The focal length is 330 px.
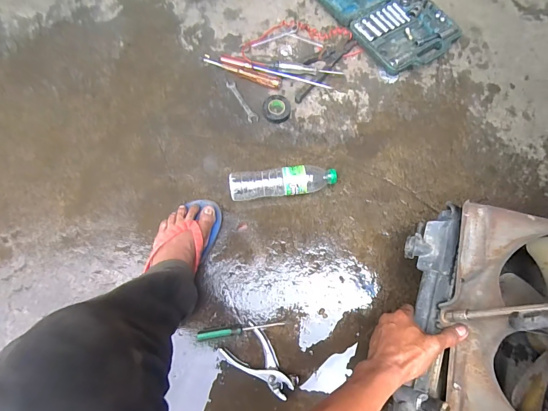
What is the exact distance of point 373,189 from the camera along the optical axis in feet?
2.340

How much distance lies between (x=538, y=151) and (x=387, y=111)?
0.351 metres

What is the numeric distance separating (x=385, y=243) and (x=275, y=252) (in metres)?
0.230

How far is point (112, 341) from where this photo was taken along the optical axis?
0.223 metres

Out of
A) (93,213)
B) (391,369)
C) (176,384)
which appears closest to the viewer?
(391,369)

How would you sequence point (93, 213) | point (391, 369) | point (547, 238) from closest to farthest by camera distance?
point (391, 369) < point (547, 238) < point (93, 213)

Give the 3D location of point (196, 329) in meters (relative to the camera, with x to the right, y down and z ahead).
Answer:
(-0.144, 0.233, 0.641)

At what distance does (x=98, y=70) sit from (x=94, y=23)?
14.4cm

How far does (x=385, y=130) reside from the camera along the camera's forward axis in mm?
752

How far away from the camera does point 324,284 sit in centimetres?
65.9

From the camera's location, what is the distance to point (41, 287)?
0.676 m

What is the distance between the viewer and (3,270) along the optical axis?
2.226ft

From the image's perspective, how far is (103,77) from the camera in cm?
82.1

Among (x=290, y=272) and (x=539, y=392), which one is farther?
(x=290, y=272)

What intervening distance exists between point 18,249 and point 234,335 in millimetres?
456

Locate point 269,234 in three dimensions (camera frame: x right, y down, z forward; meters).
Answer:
(-0.007, 0.061, 0.696)

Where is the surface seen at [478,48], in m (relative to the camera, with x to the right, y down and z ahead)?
(0.517, -0.396, 0.806)

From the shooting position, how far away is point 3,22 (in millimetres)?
876

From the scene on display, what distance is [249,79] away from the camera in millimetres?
794

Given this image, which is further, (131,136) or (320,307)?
(131,136)

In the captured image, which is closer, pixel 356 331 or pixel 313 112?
pixel 356 331

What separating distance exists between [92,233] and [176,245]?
0.661 feet

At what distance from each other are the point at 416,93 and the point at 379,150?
0.182m
